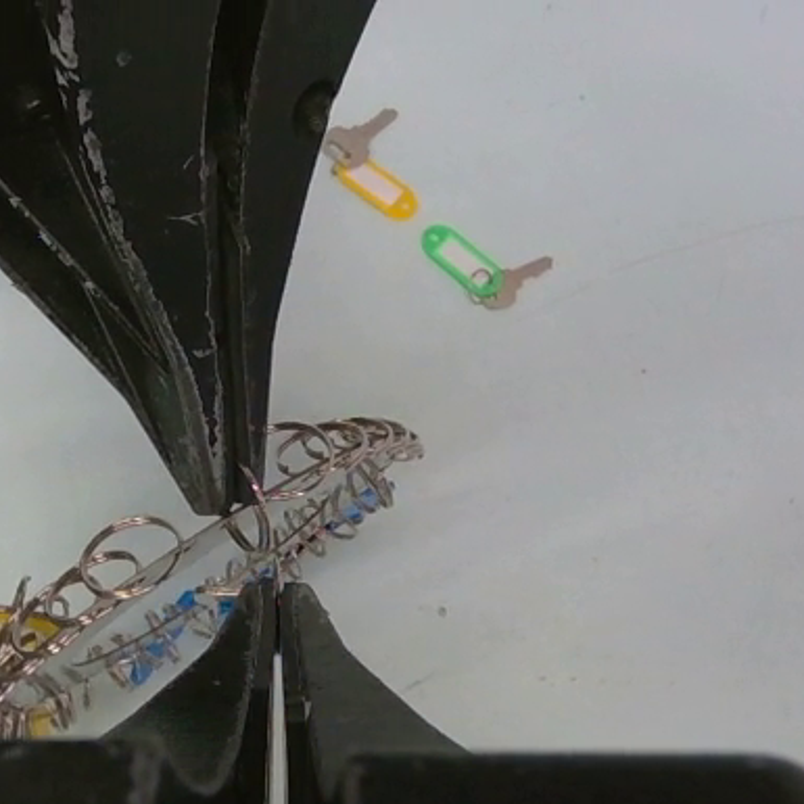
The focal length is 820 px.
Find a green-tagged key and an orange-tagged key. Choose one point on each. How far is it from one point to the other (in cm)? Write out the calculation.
Green-tagged key: pixel (473, 270), depth ~ 43.1 cm
Orange-tagged key: pixel (370, 182), depth ~ 43.2 cm
Gap in the image plane ~ 7.2 cm
Depth gap = 43.2 - 43.1 = 0.1 cm
Straight-line distance = sqrt(gap in the image plane**2 + depth gap**2) = sqrt(7.2**2 + 0.1**2) = 7.2 cm
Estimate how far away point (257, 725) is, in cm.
8.5
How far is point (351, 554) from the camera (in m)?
0.378
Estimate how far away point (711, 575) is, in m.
0.418
